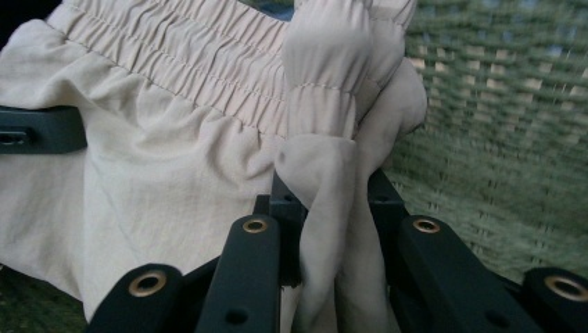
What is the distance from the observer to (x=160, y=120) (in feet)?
0.411

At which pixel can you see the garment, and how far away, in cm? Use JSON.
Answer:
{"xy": [332, 188], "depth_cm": 7.2}

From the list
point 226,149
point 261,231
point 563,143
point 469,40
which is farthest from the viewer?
point 563,143

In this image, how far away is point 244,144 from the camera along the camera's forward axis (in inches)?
4.29

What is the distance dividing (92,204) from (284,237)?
10.6 centimetres

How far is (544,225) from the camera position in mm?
165

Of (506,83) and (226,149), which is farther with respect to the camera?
(506,83)

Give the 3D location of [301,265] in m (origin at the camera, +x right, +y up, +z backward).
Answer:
(0.002, -0.024, -0.073)

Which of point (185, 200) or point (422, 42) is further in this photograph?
point (422, 42)

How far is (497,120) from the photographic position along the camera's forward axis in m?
0.173

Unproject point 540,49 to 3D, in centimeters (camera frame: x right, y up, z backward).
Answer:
(10.6, 5.1, -12.9)

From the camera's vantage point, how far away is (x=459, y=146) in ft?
0.662

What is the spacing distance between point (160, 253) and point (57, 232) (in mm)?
75

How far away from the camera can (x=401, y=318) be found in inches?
2.71

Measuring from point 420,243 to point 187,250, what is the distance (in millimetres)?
82

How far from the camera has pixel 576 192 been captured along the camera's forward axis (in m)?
0.168

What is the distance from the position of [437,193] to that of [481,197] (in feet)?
0.082

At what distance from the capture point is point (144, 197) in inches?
4.53
